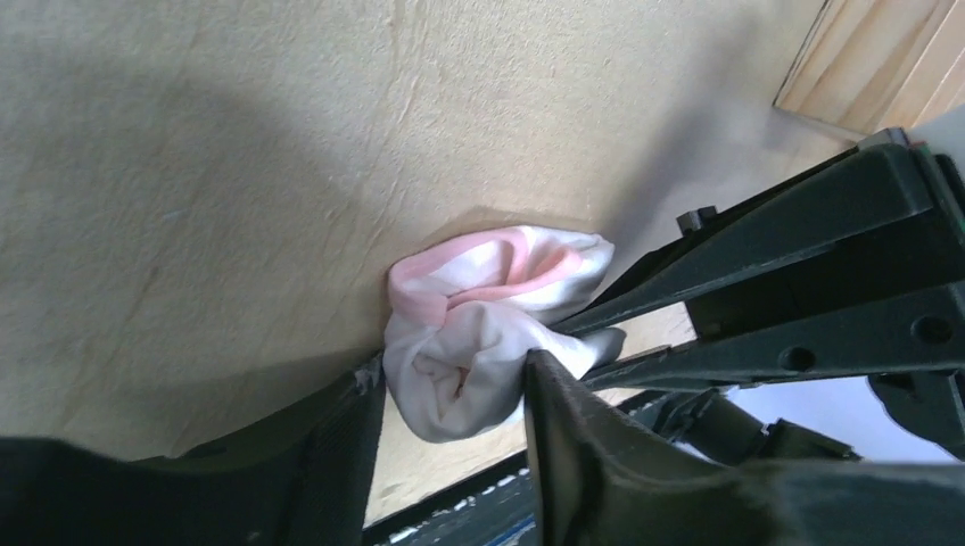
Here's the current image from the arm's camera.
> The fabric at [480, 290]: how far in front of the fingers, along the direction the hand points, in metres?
0.015
